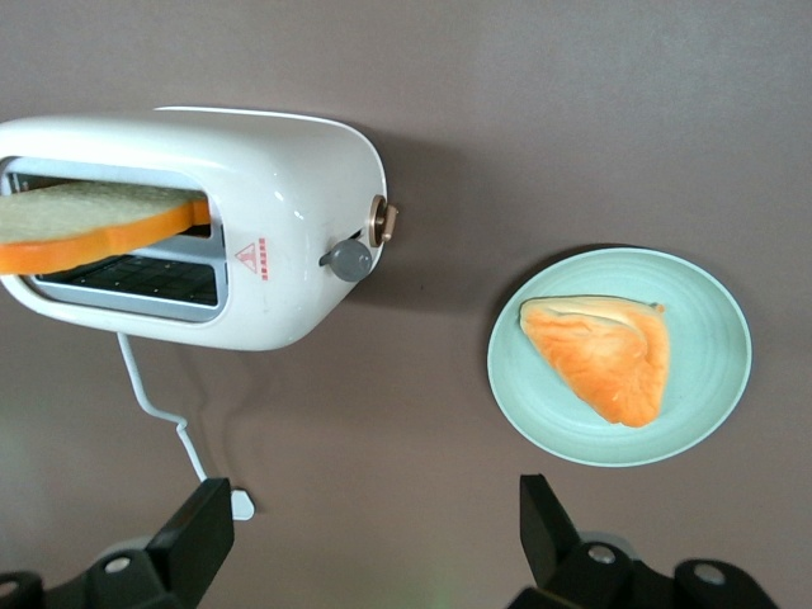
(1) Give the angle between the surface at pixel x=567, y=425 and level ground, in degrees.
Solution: 17 degrees
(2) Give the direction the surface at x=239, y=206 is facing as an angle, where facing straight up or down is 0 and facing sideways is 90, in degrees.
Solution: 3 degrees
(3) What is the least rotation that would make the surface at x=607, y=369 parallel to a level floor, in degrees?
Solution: 1 degree
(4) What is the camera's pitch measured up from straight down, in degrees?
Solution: 25 degrees
